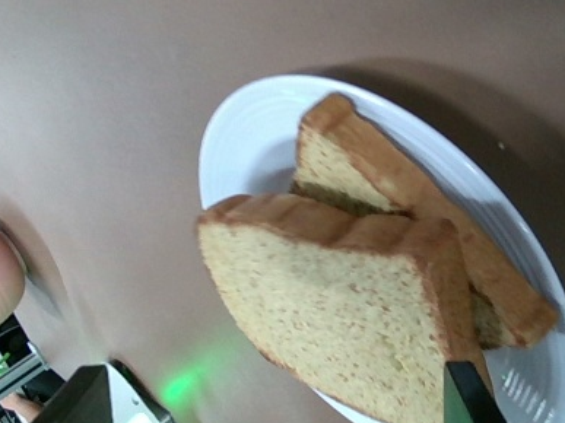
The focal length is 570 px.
[request] Tell me: the spot at pixel (x=222, y=261) or the spot at pixel (x=521, y=302), which is nearer the camera?
[reply] spot at pixel (x=521, y=302)
[request] Which is further off, the spot at pixel (x=384, y=13) or the spot at pixel (x=29, y=177)?
[reply] spot at pixel (x=29, y=177)
[request] Which is farther from the spot the photo was taken from, the spot at pixel (x=289, y=31) or the spot at pixel (x=113, y=324)?
[reply] spot at pixel (x=113, y=324)
[request] camera to the spot at pixel (x=193, y=210) distance pls
In centimetres, please. Just the number.
[reply] 43.5
[request] In three-dimensional space, how far apart are the spot at pixel (x=193, y=210) and the spot at pixel (x=521, y=302), in centimetres? Just the number.
[reply] 28.7
